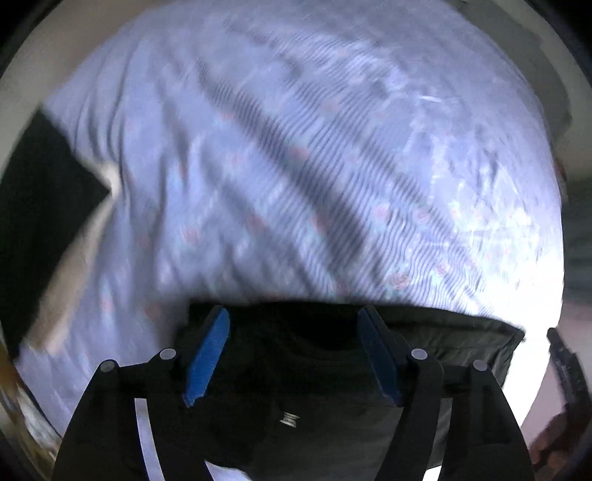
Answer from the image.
the surface at (450, 161) observed depth	0.253m
lens-to-black pants located at (326, 370) distance	0.189m
lens-to-bed located at (296, 167) distance	0.216m
